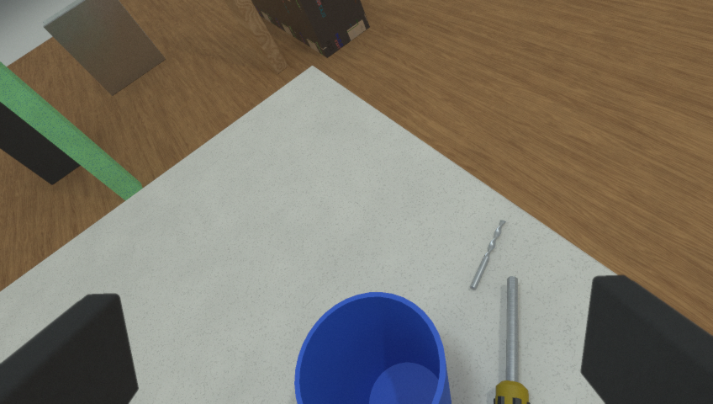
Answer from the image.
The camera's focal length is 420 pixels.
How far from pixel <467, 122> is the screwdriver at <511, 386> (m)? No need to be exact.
around 1.13 m
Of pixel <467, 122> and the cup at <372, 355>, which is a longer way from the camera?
pixel <467, 122>
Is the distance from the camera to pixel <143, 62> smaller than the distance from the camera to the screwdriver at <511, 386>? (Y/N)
N
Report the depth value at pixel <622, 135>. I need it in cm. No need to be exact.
around 107 cm
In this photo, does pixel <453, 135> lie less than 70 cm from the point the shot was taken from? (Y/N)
N
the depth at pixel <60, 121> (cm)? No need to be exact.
around 143 cm
